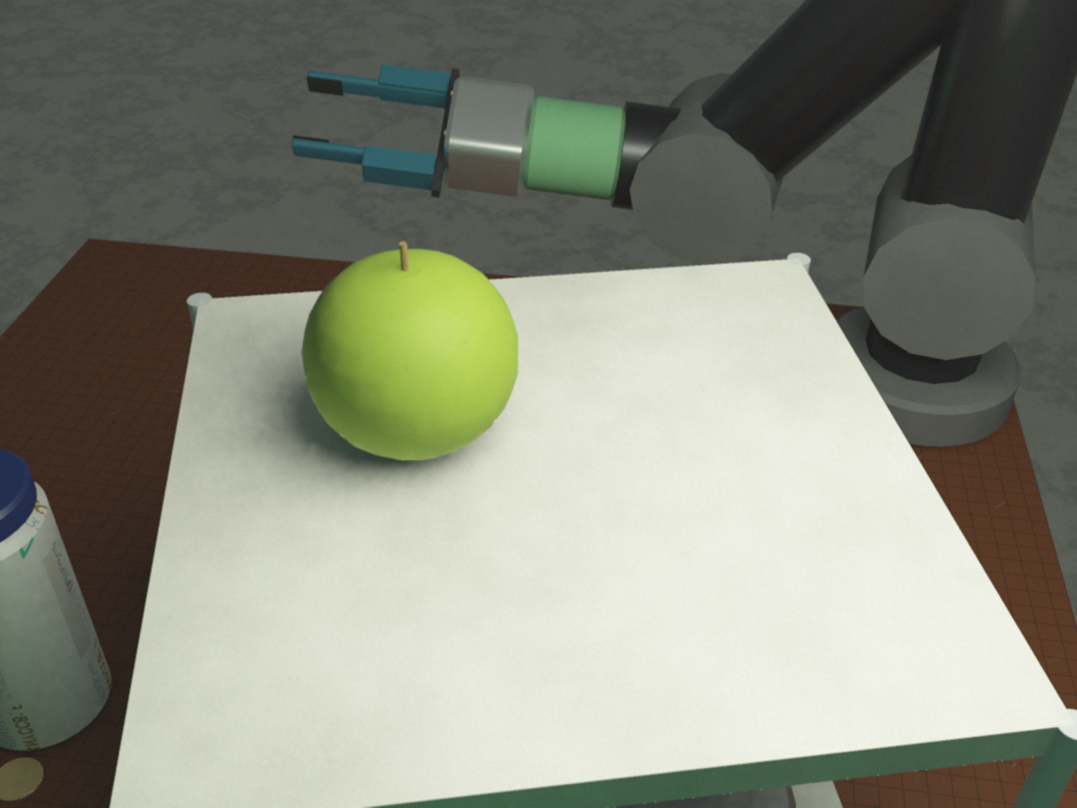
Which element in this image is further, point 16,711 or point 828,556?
point 16,711

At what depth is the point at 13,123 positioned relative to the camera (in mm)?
2901

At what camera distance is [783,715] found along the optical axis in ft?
1.084

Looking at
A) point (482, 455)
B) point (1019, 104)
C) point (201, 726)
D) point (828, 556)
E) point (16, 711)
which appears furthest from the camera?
point (1019, 104)

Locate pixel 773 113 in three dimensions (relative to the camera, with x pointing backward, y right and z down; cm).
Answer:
(-72.5, 15.0, -18.5)

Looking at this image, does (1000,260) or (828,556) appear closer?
(828,556)

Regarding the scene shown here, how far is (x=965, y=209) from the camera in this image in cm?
66.8

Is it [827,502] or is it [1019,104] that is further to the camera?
[1019,104]

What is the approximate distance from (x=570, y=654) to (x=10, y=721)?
339 millimetres

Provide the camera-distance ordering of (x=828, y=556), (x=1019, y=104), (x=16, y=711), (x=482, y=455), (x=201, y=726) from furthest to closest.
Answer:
1. (x=1019, y=104)
2. (x=16, y=711)
3. (x=482, y=455)
4. (x=828, y=556)
5. (x=201, y=726)

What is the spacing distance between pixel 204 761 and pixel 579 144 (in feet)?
1.840

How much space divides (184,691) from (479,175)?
1.760ft

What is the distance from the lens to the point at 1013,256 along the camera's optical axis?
661mm

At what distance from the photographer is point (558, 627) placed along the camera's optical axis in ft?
1.167

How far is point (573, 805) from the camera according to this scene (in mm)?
320

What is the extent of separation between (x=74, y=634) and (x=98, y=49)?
3145mm

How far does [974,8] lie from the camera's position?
61.3cm

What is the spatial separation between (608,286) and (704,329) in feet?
0.168

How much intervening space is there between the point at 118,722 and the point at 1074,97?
3.148 metres

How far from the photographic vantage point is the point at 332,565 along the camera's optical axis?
376mm

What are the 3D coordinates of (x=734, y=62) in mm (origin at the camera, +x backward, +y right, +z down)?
(-3239, 559, -974)

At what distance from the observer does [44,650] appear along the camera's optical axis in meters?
0.529

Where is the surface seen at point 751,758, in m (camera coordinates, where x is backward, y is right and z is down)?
(-0.319, 0.060, 0.100)
